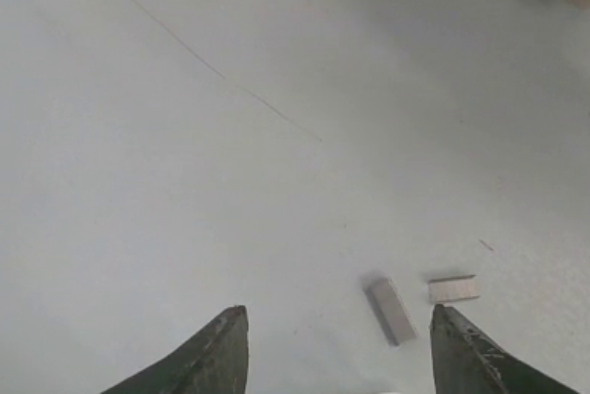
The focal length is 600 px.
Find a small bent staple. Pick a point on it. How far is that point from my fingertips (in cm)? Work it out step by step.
Where the fingertips would meet: at (336, 318), depth ≈ 14.9 cm
Small bent staple: at (462, 287), depth ≈ 32.9 cm
Ahead = object depth - fingertip depth = 32.9 - 14.9 = 18.0 cm
Right of the fingertips ≈ 6.7 cm
Down from the fingertips ≈ 0.4 cm
Total distance = sqrt(ahead^2 + right^2 + down^2) = sqrt(18.0^2 + 6.7^2 + 0.4^2) = 19.2 cm
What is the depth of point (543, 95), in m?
0.356
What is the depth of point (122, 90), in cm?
36.1
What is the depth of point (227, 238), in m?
0.338
